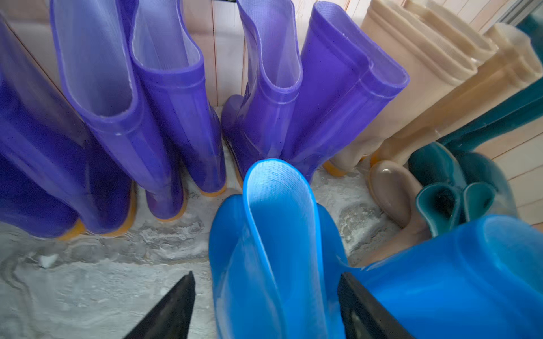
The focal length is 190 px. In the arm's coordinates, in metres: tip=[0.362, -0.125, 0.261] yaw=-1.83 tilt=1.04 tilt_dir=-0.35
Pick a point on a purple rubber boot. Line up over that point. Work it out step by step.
Purple rubber boot: at (255, 117)
Where the gripper would land: (242, 295)
Error right in the picture ≈ -0.007 m (as if seen from straight overhead; perspective puts the point's pixel right of the landing spot)
Error up in the picture ≈ 0.140 m
Picture right, in the arm's axes = (cos(yaw), sin(yaw)) = (cos(-1.83), sin(-1.83)) = (-0.256, -0.967)
Picture up, in the arm's axes = (-sin(yaw), cos(yaw)) = (0.967, -0.256)
Move = error right * picture right + error up * picture up = -0.007 * (-0.256, -0.967) + 0.140 * (0.967, -0.256) = (0.137, -0.029) m
Target = tip + move = (0.362, -0.125) + (0.137, -0.029) = (0.499, -0.154) m
Distance to move = sqrt(0.137^2 + (-0.029)^2) = 0.140 m
Lined up to begin with (within 0.02 m)? 0.140 >= 0.02, so no
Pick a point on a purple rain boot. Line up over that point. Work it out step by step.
Purple rain boot: at (353, 78)
Where the gripper would land: (242, 295)
Error right in the picture ≈ 0.089 m
Error up in the picture ≈ 0.172 m
Picture right, in the arm's axes = (cos(yaw), sin(yaw)) = (cos(-1.83), sin(-1.83)) = (-0.256, -0.967)
Picture up, in the arm's axes = (-sin(yaw), cos(yaw)) = (0.967, -0.256)
Move = error right * picture right + error up * picture up = 0.089 * (-0.256, -0.967) + 0.172 * (0.967, -0.256) = (0.144, -0.130) m
Target = tip + move = (0.362, -0.125) + (0.144, -0.130) = (0.506, -0.255) m
Distance to move = sqrt(0.144^2 + (-0.130)^2) = 0.194 m
Lined up to begin with (within 0.02 m)? 0.194 >= 0.02, so no
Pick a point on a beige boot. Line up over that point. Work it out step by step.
Beige boot: at (485, 88)
Where the gripper would land: (242, 295)
Error right in the picture ≈ 0.318 m
Error up in the picture ≈ 0.232 m
Picture right, in the arm's axes = (cos(yaw), sin(yaw)) = (cos(-1.83), sin(-1.83)) = (-0.256, -0.967)
Picture up, in the arm's axes = (-sin(yaw), cos(yaw)) = (0.967, -0.256)
Move = error right * picture right + error up * picture up = 0.318 * (-0.256, -0.967) + 0.232 * (0.967, -0.256) = (0.143, -0.367) m
Target = tip + move = (0.362, -0.125) + (0.143, -0.367) = (0.505, -0.492) m
Distance to move = sqrt(0.143^2 + (-0.367)^2) = 0.394 m
Lined up to begin with (within 0.02 m)? 0.394 >= 0.02, so no
